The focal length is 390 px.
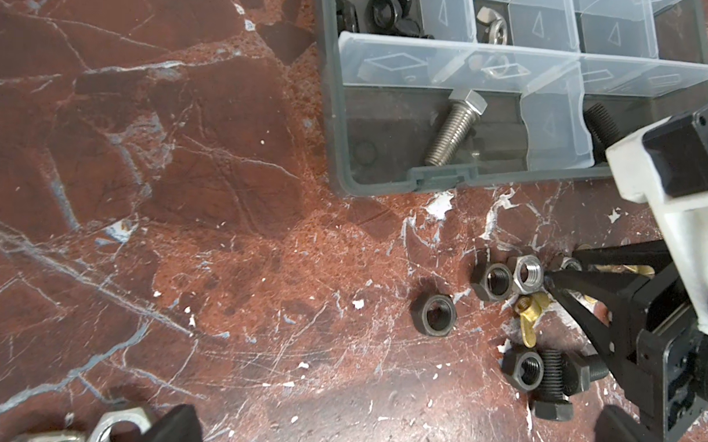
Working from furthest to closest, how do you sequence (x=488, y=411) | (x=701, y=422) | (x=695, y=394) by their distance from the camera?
1. (x=701, y=422)
2. (x=488, y=411)
3. (x=695, y=394)

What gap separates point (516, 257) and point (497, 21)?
145mm

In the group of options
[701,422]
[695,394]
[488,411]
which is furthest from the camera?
[701,422]

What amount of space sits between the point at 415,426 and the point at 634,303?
139 mm

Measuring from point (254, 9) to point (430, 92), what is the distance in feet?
0.372

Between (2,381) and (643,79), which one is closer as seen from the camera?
(2,381)

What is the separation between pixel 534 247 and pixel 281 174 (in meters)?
0.179

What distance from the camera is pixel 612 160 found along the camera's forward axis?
0.562 feet

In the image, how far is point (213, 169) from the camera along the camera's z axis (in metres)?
0.215

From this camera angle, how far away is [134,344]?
0.201 m

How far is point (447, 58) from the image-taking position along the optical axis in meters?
0.204

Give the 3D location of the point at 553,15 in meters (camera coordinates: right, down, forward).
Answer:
(0.126, -0.122, 0.229)

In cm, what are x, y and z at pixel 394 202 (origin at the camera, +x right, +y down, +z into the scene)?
(2.6, -1.1, 24.1)

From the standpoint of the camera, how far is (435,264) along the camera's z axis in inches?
9.66

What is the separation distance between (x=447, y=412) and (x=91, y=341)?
19.2cm

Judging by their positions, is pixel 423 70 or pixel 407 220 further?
pixel 407 220

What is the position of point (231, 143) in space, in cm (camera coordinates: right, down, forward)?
(-6.4, -3.9, 21.8)

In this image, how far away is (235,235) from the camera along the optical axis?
21.6cm

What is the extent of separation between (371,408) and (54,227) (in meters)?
0.178

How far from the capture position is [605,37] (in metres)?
0.270

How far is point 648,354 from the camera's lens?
0.548 feet

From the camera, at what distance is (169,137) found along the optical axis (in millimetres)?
211
